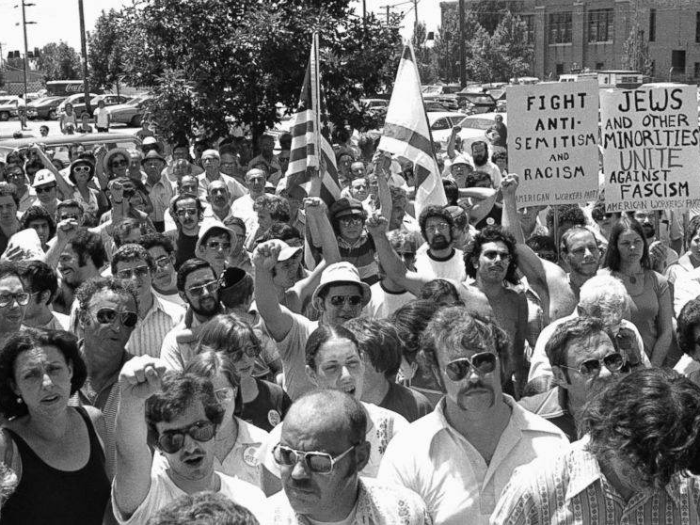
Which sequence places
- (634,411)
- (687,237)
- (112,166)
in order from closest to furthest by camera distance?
1. (634,411)
2. (687,237)
3. (112,166)

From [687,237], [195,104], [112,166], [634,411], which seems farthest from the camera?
[195,104]

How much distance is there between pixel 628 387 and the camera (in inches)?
127

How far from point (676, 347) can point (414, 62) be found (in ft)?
11.9

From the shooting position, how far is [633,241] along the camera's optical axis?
6.48 m

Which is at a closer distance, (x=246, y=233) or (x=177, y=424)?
(x=177, y=424)

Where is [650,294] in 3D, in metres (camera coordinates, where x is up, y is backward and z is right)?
(-0.19, -6.42, 1.72)

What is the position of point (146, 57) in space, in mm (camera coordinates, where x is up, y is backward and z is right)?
(2851, -15565, -2838)

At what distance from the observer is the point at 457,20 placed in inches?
3046

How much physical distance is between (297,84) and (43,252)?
8.45 metres

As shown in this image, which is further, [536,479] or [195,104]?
[195,104]

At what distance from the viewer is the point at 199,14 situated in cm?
1505

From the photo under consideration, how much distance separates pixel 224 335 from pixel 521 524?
1.79 meters

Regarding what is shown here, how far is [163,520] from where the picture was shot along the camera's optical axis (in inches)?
102

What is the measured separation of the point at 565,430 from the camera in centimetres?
444

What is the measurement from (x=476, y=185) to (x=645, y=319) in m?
4.53

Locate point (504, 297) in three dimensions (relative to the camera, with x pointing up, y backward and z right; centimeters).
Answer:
(-20, -635, 88)

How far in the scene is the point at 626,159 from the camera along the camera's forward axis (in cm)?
819

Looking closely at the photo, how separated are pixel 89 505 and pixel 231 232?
3507 millimetres

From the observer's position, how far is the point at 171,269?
685cm

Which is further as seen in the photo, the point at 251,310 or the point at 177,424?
the point at 251,310

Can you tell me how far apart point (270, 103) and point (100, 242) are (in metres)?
8.91

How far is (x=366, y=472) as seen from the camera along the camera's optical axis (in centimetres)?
422
